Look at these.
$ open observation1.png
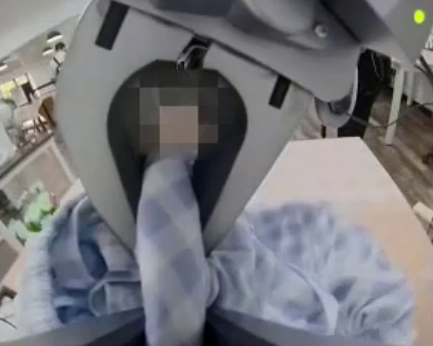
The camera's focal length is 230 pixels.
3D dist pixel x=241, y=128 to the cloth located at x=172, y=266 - 71 millimetres
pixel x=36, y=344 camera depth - 37 millimetres
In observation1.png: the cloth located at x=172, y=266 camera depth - 75 millimetres
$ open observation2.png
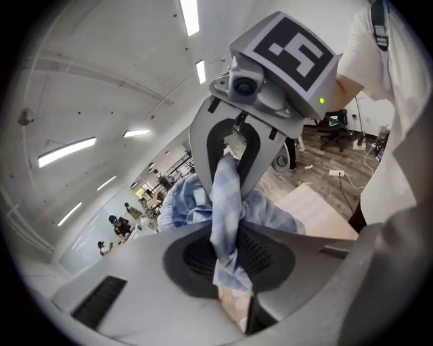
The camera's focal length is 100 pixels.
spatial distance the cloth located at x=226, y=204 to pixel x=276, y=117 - 92 millimetres
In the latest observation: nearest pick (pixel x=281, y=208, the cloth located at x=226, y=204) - The cloth located at x=226, y=204
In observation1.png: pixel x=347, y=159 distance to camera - 636 millimetres
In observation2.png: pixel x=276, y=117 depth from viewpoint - 79 millimetres
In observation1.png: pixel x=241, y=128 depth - 112 millimetres
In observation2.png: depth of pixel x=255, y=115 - 81 millimetres
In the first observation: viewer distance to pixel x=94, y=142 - 98 millimetres
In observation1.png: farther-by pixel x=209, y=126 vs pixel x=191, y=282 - 40 millimetres
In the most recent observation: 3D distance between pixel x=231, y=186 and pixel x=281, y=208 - 649 millimetres
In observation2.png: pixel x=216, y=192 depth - 101 millimetres
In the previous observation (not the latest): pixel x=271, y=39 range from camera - 89 millimetres
